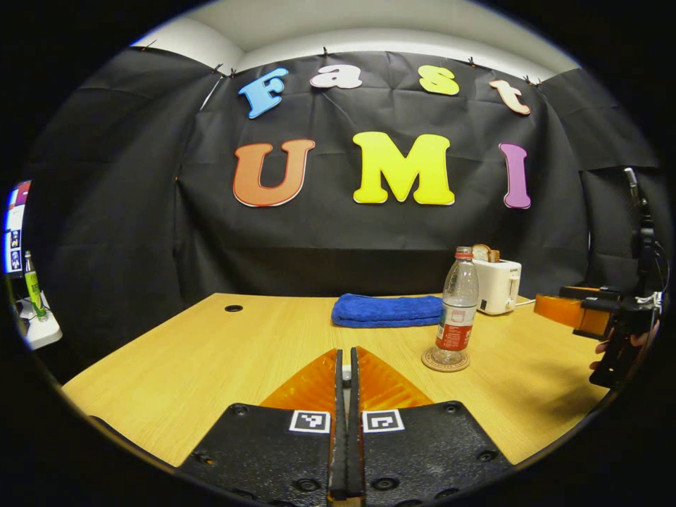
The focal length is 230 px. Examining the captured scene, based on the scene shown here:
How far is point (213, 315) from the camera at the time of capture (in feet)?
1.551

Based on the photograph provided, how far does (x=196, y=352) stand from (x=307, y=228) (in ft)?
1.586

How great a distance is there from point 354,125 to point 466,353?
2.597ft

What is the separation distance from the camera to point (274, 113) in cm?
67.2

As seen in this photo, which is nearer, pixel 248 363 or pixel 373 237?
pixel 248 363

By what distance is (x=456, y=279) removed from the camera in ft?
0.952

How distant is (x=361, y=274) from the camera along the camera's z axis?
2.168 ft

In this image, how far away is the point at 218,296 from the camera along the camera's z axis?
634 millimetres

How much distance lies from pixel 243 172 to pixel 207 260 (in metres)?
0.371

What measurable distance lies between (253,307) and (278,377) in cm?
32.6

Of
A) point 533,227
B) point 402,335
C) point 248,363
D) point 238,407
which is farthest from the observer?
point 533,227

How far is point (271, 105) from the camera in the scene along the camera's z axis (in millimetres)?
672

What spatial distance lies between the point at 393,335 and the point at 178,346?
433 millimetres

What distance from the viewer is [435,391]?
22.6 cm

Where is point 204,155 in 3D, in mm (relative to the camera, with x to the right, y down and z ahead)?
(-509, -419, 651)

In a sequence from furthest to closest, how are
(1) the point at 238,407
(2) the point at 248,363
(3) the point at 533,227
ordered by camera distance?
(3) the point at 533,227 → (2) the point at 248,363 → (1) the point at 238,407

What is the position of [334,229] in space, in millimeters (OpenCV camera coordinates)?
(-12, -79, 653)

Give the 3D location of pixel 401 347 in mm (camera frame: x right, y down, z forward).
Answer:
(116, 198, 366)

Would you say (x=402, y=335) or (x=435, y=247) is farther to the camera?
(x=435, y=247)

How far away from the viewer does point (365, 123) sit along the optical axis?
635 millimetres

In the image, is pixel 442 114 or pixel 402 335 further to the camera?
pixel 442 114

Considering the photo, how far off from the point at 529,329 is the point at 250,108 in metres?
1.245

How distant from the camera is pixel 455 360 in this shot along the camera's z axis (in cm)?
28.7
